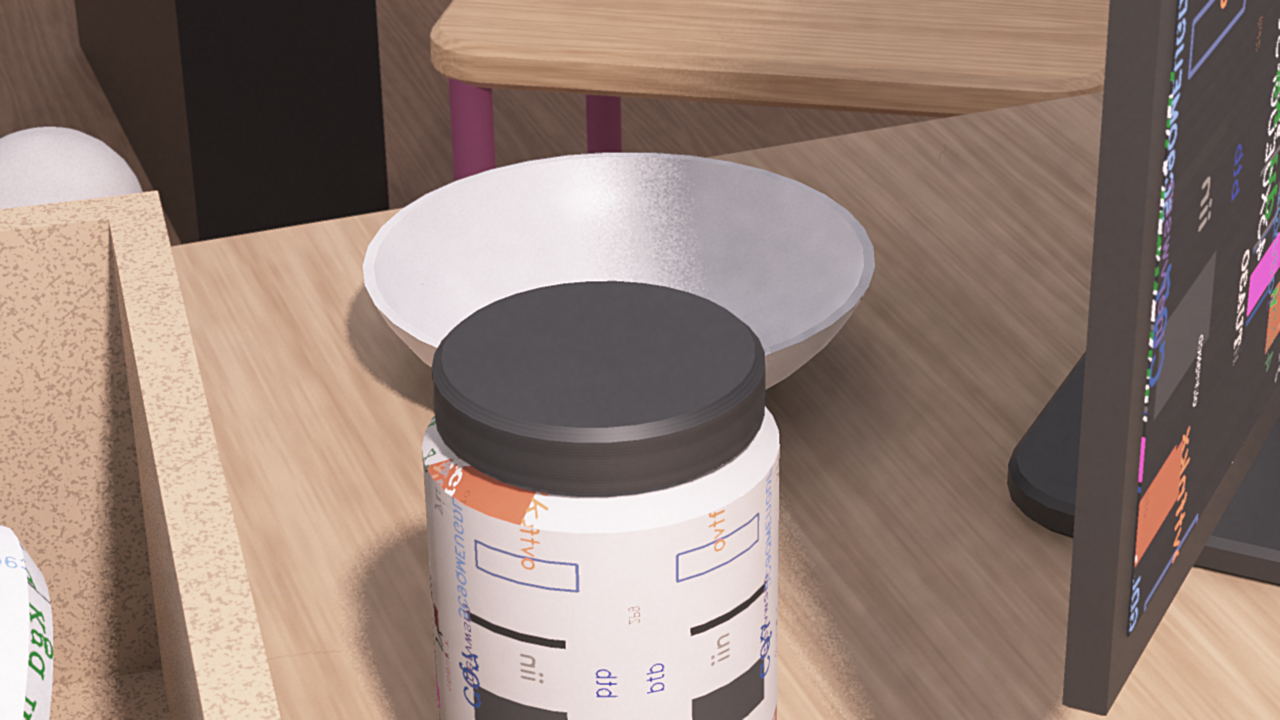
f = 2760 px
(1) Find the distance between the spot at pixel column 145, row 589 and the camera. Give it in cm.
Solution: ~63.8 cm.
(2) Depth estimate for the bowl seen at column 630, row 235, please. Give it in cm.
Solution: ~82.4 cm.
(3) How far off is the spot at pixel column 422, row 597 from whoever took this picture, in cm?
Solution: ~68.0 cm.
